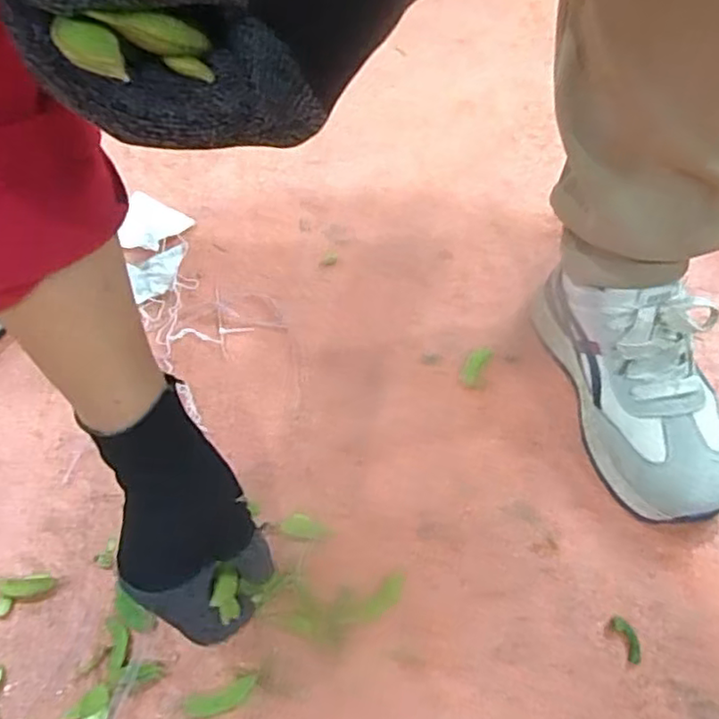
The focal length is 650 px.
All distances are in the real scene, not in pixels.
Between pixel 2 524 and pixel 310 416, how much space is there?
25.4cm

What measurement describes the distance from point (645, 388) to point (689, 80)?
20.8cm

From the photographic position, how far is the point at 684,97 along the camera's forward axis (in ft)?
1.179

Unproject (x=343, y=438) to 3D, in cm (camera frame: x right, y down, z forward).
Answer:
(-1.3, 6.4, 53.6)

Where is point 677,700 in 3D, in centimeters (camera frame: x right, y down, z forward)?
(19.2, 20.6, 40.3)

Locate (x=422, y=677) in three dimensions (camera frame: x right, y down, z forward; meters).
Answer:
(0.040, 0.201, 0.419)

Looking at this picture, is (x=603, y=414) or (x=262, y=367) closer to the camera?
(x=603, y=414)

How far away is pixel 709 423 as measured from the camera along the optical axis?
0.464 metres

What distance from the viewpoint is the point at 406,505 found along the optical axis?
0.493 metres

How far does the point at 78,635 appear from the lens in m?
0.442

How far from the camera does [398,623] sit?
441 millimetres

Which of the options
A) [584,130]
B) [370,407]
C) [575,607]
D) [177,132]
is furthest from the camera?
[370,407]

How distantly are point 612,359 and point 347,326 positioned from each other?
0.780 ft

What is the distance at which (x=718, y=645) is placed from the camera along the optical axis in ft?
1.377

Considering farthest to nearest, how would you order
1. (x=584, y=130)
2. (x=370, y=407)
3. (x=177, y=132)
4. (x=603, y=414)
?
1. (x=370, y=407)
2. (x=603, y=414)
3. (x=584, y=130)
4. (x=177, y=132)

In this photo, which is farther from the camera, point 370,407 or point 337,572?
point 370,407

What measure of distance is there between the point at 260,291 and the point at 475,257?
0.732 feet

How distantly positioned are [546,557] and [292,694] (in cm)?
19.4

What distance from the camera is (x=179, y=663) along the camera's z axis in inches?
16.69

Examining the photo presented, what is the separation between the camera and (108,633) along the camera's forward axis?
436mm

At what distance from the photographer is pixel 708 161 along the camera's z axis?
388 millimetres

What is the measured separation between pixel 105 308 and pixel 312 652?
0.263 metres

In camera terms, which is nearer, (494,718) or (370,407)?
(494,718)
